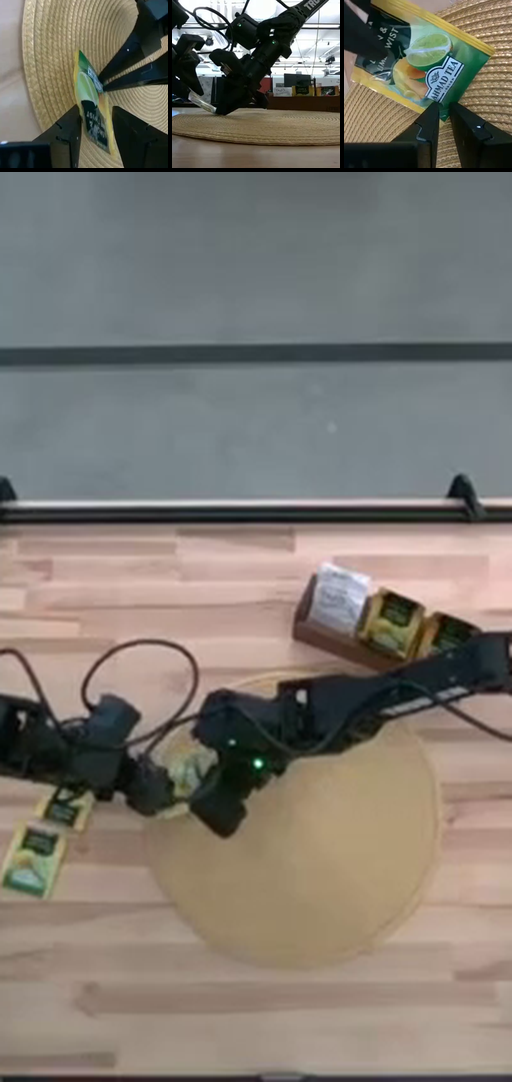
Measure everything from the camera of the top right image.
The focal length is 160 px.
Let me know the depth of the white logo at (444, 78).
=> 0.092 m.
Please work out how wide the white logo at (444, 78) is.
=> 0.017 m.
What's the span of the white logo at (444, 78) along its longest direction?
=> 0.029 m.
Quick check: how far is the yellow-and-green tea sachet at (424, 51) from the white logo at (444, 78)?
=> 0.020 m.
